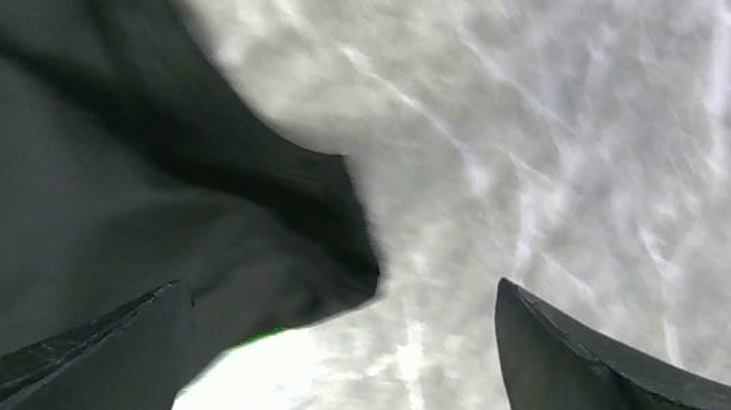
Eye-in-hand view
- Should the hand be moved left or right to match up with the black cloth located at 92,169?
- Left
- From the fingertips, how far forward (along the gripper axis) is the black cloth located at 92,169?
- 7.7 centimetres
